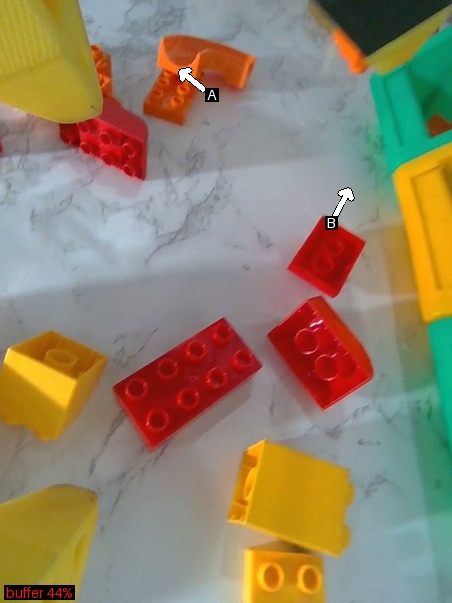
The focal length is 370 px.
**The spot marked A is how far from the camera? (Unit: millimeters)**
Approximately 280 mm.

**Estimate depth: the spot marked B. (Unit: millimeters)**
Approximately 285 mm.

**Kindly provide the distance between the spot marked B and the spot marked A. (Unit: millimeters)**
Approximately 157 mm.

